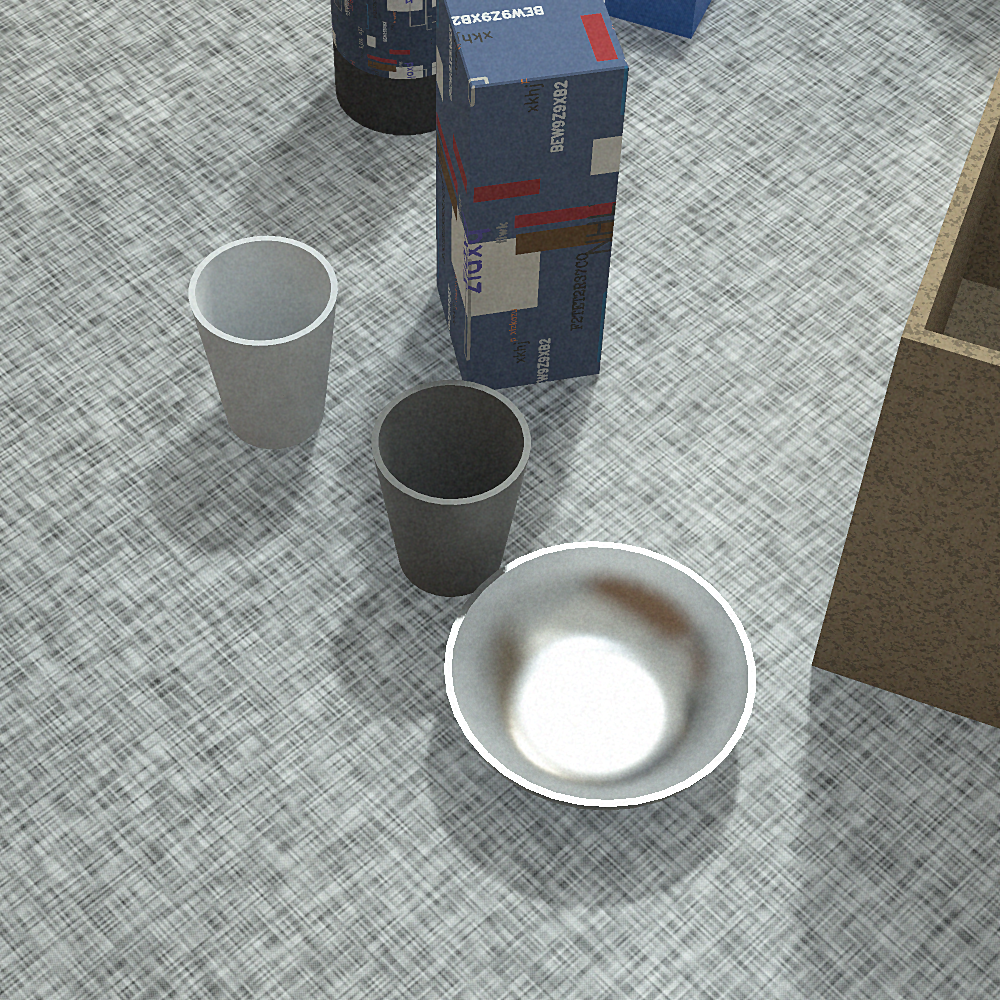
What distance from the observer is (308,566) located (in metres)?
0.930

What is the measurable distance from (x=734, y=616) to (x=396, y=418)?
169 mm

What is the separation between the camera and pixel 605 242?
0.927m

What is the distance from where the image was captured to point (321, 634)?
0.908 metres

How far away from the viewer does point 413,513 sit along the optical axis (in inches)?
33.98

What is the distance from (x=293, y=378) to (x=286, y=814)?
0.199 m

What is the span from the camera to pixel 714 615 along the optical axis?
2.894ft

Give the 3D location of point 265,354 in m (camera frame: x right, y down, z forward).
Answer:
(-0.104, -0.064, 0.901)

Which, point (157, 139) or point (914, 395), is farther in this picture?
point (157, 139)

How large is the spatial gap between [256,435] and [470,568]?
133mm

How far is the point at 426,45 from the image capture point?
105.4 cm

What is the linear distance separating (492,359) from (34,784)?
293mm

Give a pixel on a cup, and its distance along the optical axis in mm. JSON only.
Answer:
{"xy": [267, 306], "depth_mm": 962}

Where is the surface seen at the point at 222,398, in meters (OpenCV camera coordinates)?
(-0.130, -0.048, 0.954)

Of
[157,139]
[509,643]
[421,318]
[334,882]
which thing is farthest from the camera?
[157,139]

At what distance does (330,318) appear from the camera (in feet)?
2.994

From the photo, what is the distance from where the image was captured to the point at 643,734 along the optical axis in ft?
2.874

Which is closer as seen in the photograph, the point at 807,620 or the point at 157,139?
the point at 807,620
